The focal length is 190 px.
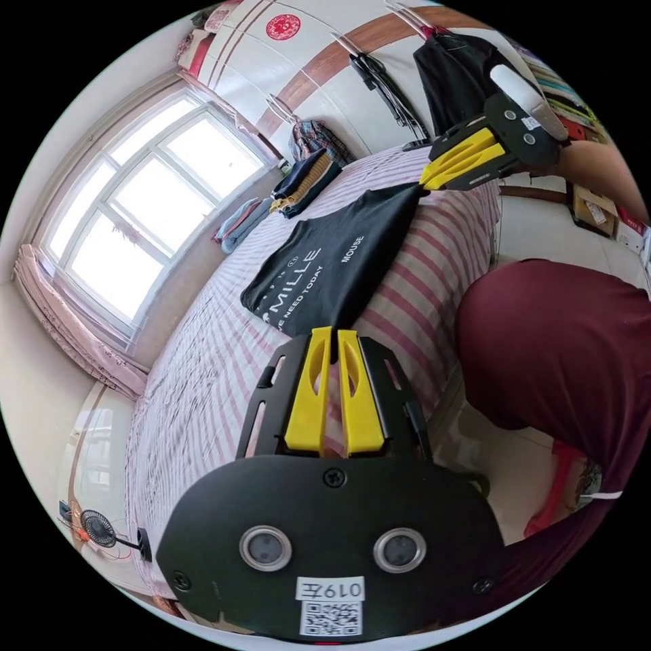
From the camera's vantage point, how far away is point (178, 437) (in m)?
0.391

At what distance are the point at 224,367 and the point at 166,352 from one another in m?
1.496

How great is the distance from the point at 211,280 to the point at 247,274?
3.491 ft

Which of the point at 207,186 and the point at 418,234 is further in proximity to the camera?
the point at 207,186

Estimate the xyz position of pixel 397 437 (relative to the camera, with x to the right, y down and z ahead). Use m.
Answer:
(0.025, 0.040, 0.061)

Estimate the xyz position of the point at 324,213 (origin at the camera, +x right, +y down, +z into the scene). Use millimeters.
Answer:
(-12, -359, 530)

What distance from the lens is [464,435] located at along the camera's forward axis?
549 millimetres

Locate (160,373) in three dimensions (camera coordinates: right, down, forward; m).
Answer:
(-1.265, 0.332, 1.081)

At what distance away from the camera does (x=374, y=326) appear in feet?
0.702

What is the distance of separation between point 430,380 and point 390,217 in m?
0.240

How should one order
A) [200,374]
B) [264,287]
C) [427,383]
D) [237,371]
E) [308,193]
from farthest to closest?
1. [308,193]
2. [200,374]
3. [264,287]
4. [237,371]
5. [427,383]

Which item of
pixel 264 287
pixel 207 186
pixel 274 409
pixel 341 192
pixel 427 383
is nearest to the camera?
pixel 274 409

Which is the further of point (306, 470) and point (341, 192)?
point (341, 192)

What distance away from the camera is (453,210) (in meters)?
0.249

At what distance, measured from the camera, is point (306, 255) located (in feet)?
1.275

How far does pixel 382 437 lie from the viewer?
63 millimetres

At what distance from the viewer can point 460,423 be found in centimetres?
55.9

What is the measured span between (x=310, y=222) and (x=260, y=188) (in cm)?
209.9

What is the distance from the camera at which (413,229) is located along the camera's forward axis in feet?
0.789

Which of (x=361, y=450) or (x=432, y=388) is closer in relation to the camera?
(x=361, y=450)

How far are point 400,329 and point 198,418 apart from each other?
469 millimetres

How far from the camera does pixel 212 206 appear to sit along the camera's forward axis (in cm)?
178.7

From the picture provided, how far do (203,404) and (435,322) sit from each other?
50.7 centimetres
